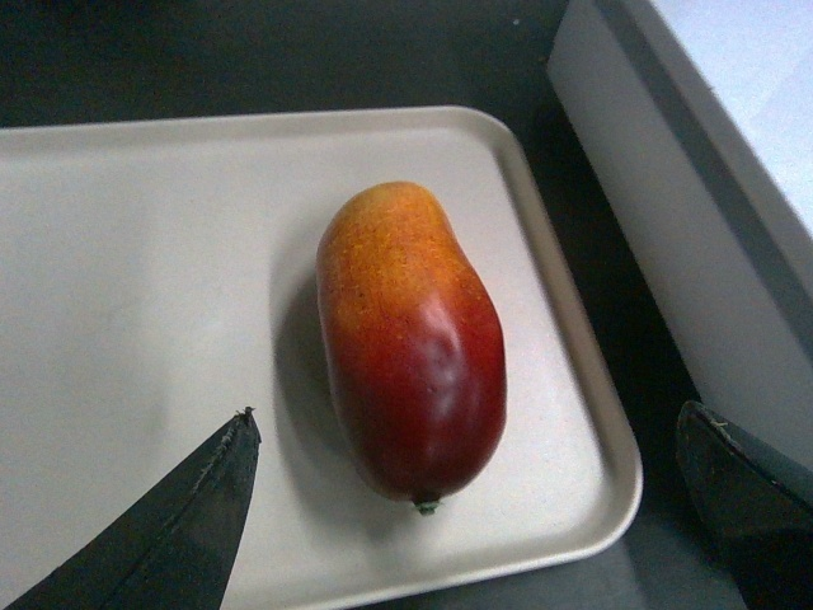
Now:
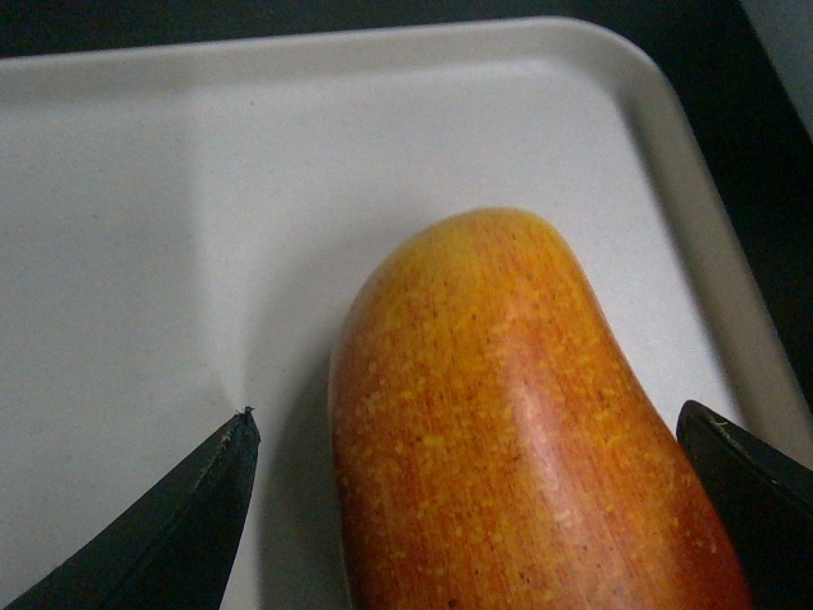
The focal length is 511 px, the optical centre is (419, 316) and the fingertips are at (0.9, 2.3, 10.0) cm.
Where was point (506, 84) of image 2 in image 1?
[424, 141]
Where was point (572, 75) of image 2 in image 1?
[465, 137]
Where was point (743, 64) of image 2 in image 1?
[564, 133]
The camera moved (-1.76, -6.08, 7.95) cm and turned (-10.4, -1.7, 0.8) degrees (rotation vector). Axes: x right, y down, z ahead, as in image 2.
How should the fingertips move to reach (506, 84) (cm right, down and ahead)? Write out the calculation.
In image 1: (424, 141)
Lens distortion: small
Without the rotation = (424, 141) rotated by (10.4, 1.7, -0.8) degrees = (437, 29)
Disparity in x = 437 - 506 = -69 px
Pixels from centre = 437 - 419 = 18 px
Depth = (focal length * move right - pixels from centre * move ahead) / disparity = (511 * (-1.76) - 18 * 7.95) / (-69) = (-899.36 - 143.1) / (-69) = -1042.46 / (-69) = 15.1 cm
Right of the camera = (x - centre x) * depth / focal length = (506 - 419) * 15.1 / 511 = 2.6 cm
Down from the camera = (y - centre y) * depth / focal length = (84 - 316) * 15.1 / 511 = -6.9 cm
Offset = (right, down, depth) - fingertips = (2.6, -6.9, 15.1) - (0.9, 2.3, 10.0) = (1.7, -9.2, 5.1) cm
Between the fingers? no
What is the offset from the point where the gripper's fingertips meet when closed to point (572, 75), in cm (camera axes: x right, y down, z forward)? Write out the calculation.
In image 1: (465, 137)
Lens distortion: small
Without the rotation = (465, 137) rotated by (10.4, 1.7, -0.8) degrees = (482, 23)
Disparity in x = 482 - 572 = -90 px
Pixels from centre = 482 - 419 = 63 px
Depth = (focal length * move right - pixels from centre * move ahead) / disparity = (511 * (-1.76) - 63 * 7.95) / (-90) = (-899.36 - 500.85) / (-90) = -1400.21 / (-90) = 15.6 cm
Right of the camera = (x - centre x) * depth / focal length = (572 - 419) * 15.6 / 511 = 4.7 cm
Down from the camera = (y - centre y) * depth / focal length = (75 - 316) * 15.6 / 511 = -7.4 cm
Offset = (right, down, depth) - fingertips = (4.7, -7.4, 15.6) - (0.9, 2.3, 10.0) = (3.8, -9.7, 5.6) cm
Between the fingers? no
